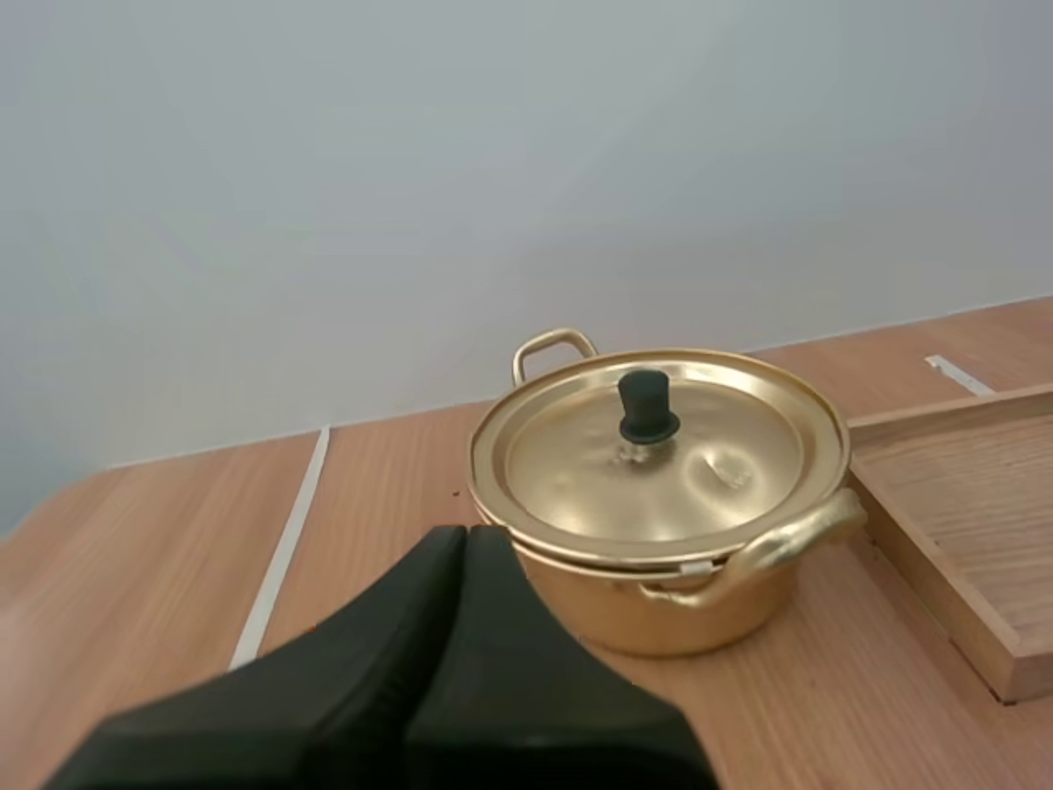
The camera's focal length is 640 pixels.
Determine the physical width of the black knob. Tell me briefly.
Around 2.0 centimeters, I'd say.
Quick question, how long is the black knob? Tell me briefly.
I'd put the black knob at 3.2 centimeters.
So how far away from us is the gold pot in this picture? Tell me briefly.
Roughly 25.0 centimeters from the viewpoint.
